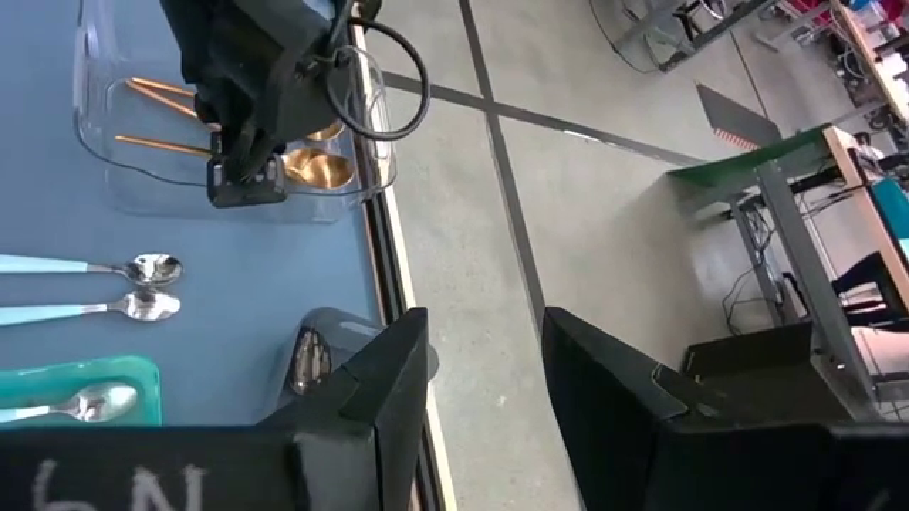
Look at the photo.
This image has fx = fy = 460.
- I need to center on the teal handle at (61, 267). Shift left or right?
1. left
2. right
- 1. left
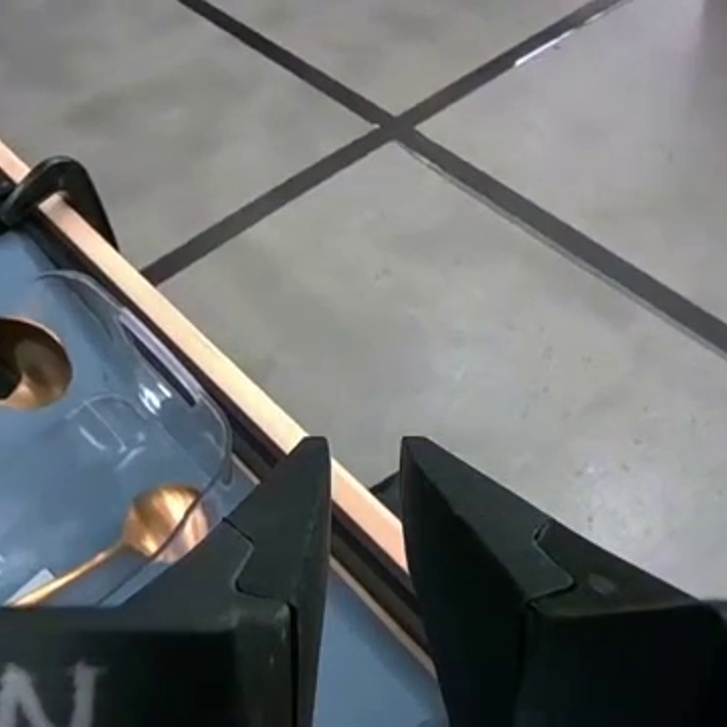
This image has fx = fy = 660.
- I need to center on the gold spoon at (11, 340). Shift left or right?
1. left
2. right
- 1. left
